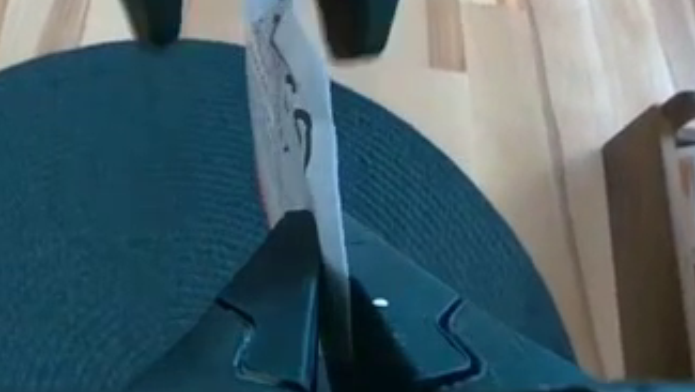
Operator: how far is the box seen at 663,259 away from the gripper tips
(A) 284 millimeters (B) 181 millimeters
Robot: (A) 284 millimeters
